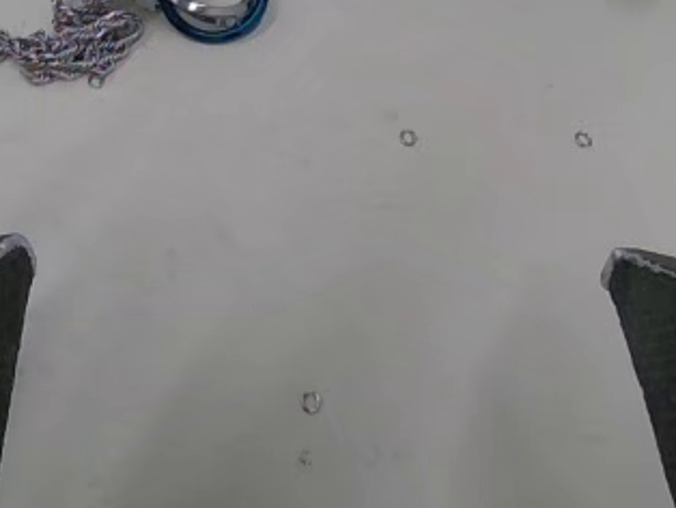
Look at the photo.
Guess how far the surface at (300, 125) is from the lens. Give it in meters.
0.152 meters
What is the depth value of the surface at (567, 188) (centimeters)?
15.2 centimeters
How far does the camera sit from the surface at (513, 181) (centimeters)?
15.2 centimeters
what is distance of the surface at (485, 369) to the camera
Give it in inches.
5.3 inches
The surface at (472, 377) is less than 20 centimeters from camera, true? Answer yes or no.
yes
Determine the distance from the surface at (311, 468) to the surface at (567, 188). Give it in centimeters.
6.7 centimeters
